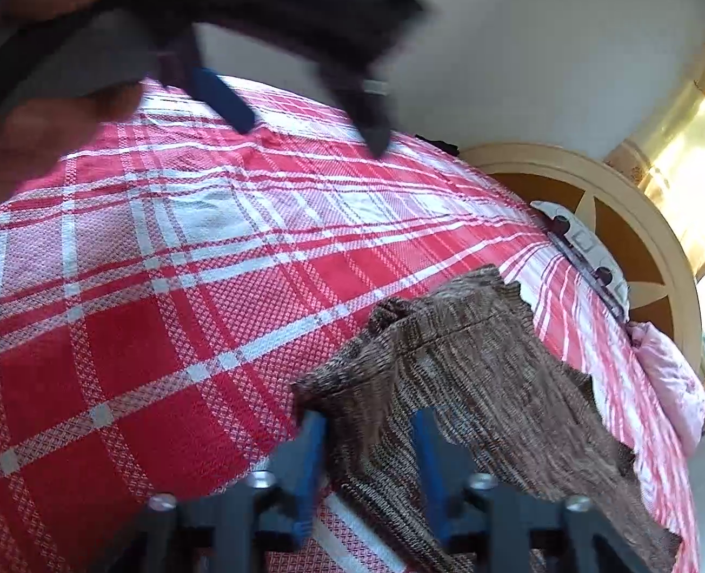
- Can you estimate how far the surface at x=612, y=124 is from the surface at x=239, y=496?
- About 1935 mm
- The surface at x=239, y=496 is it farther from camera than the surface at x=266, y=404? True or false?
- False
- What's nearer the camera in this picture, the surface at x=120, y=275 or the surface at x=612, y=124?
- The surface at x=120, y=275
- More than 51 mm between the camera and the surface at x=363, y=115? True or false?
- True
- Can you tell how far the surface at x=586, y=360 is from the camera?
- About 366 mm
